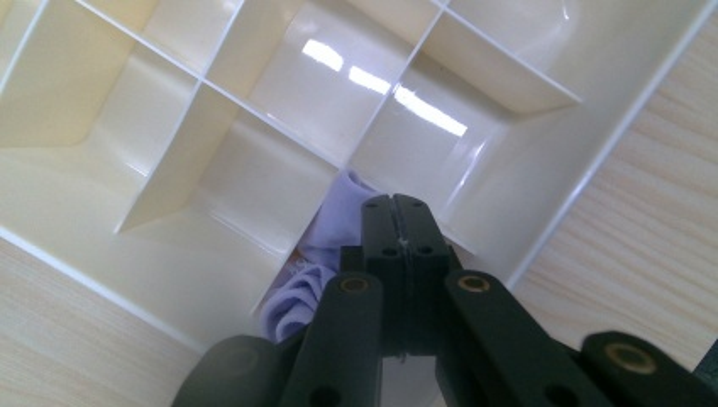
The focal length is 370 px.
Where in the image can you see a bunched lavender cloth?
(327, 246)

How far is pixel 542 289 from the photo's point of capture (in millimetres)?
182

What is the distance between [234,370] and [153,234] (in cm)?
11.4

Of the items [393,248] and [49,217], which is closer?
[393,248]

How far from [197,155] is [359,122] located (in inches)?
2.92

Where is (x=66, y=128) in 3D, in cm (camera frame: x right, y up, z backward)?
(-13.1, 3.4, -16.4)

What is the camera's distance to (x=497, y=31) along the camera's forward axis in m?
0.166

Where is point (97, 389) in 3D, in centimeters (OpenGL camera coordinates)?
(-13.9, -9.9, -19.5)

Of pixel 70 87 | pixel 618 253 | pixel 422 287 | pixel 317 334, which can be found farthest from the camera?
pixel 618 253

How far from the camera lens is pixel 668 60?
9.3 centimetres

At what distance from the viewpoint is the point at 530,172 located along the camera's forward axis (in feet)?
0.429

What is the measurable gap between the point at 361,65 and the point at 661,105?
0.459 ft

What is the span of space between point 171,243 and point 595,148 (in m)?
0.153

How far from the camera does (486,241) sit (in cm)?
13.4

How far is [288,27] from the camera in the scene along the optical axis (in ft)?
0.554

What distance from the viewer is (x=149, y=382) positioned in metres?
0.194

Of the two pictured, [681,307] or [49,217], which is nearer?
[49,217]

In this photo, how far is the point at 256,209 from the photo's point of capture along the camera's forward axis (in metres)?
0.182
